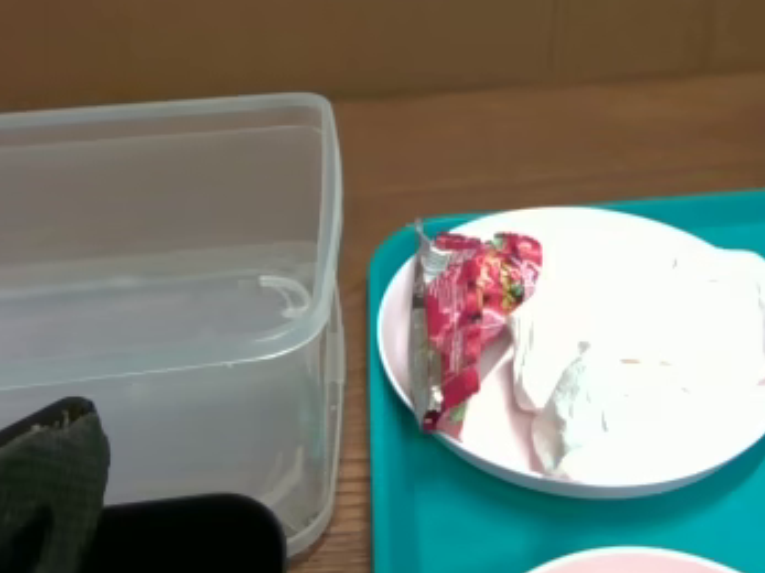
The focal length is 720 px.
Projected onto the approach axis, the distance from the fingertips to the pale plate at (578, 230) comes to 27.6cm.
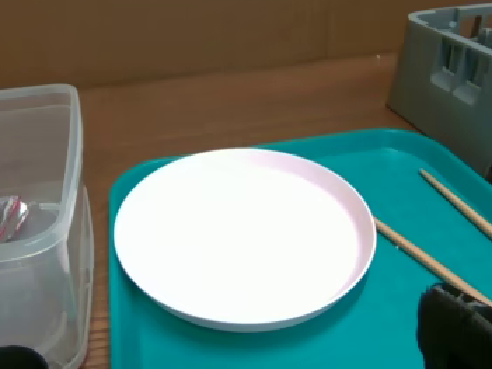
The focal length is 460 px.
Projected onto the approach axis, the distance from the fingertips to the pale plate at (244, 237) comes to 20.1cm.
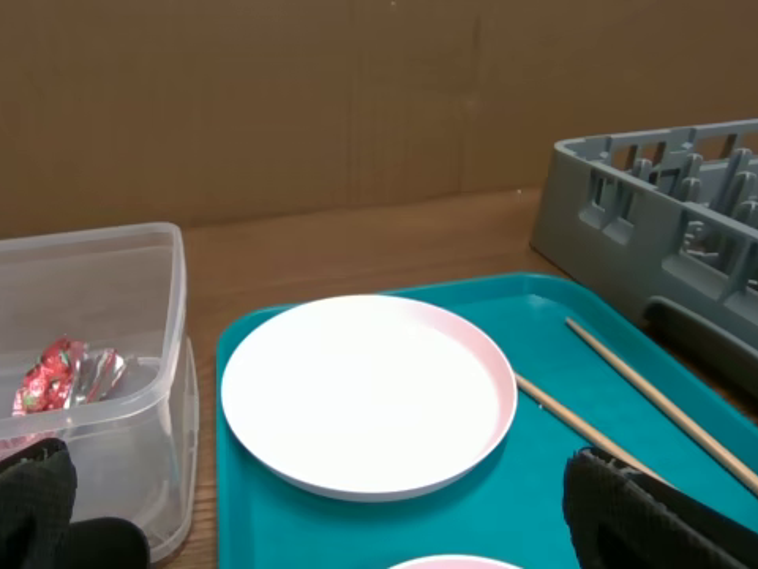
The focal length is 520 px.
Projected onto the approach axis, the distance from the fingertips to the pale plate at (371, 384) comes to 21.1cm.
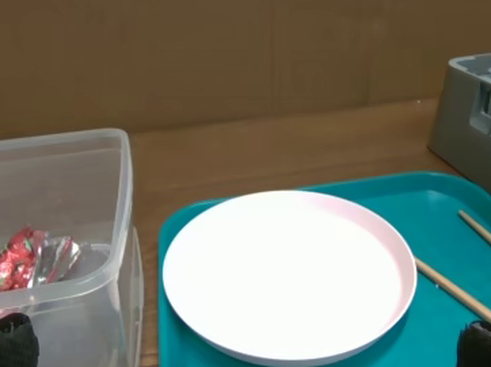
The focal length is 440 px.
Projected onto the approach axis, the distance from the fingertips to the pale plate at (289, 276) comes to 20.1cm.
